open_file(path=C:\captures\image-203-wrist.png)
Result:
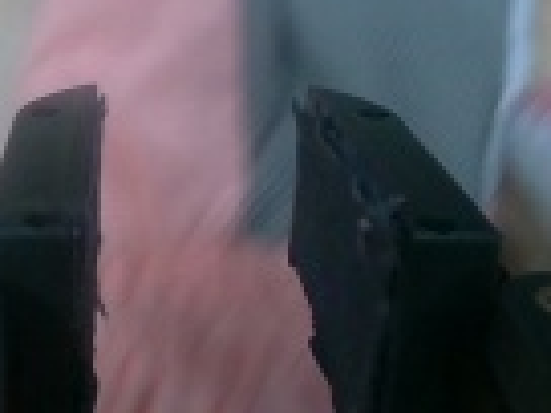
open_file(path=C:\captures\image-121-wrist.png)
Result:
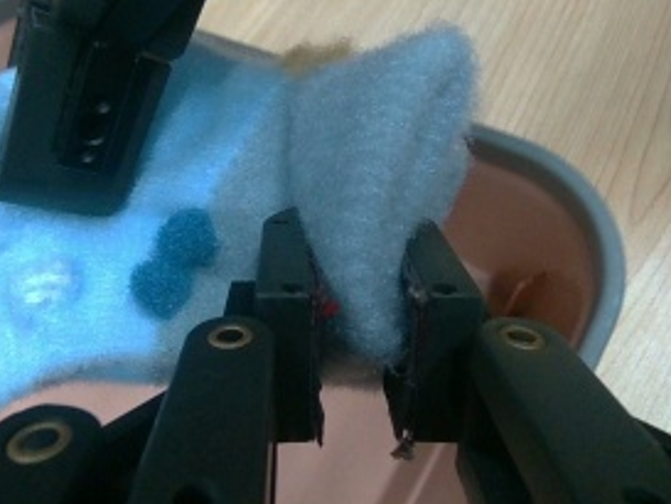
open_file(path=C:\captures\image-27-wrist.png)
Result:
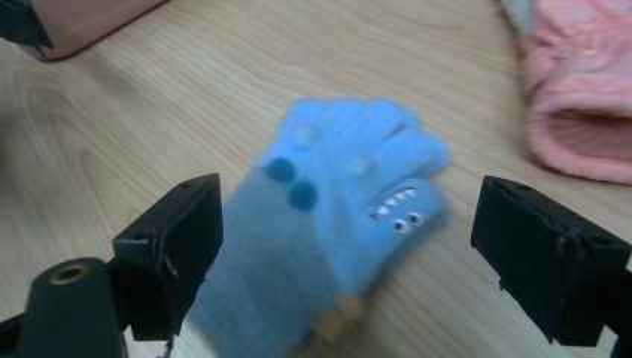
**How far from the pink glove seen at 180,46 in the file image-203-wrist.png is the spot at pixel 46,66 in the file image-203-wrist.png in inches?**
0.9 inches

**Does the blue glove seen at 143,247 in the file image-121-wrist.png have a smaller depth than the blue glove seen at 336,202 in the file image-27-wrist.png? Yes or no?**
Yes

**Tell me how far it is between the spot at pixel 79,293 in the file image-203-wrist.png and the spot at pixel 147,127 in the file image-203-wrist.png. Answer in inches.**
2.4 inches

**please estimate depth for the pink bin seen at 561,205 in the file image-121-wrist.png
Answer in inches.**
5.7 inches

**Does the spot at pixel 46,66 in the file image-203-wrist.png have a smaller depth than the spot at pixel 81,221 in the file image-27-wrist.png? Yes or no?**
Yes

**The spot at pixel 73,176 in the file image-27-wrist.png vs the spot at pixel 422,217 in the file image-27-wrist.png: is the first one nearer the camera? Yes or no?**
No

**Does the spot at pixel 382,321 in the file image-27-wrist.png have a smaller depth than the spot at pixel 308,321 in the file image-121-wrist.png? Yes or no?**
No

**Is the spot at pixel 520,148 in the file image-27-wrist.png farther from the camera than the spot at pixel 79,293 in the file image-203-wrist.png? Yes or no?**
Yes

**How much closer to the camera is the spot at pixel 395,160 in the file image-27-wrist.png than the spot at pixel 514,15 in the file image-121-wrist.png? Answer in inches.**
4.3 inches

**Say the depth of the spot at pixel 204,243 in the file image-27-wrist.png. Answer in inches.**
3.3 inches

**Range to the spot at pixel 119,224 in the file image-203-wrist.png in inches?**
4.7 inches

